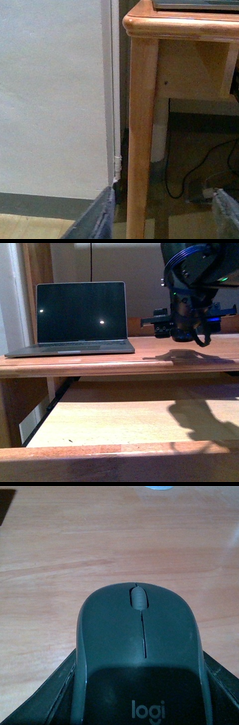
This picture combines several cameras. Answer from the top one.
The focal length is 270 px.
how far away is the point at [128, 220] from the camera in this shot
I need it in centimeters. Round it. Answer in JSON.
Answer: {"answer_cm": 55}
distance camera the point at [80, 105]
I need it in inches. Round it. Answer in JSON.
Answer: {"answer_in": 30}
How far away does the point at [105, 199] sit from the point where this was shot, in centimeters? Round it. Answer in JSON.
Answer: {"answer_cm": 9}
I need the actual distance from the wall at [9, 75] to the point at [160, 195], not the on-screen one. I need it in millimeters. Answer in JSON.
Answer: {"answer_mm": 708}
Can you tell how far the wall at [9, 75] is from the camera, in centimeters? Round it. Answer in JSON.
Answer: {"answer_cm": 74}
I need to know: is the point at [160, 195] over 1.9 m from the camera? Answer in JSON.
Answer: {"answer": false}
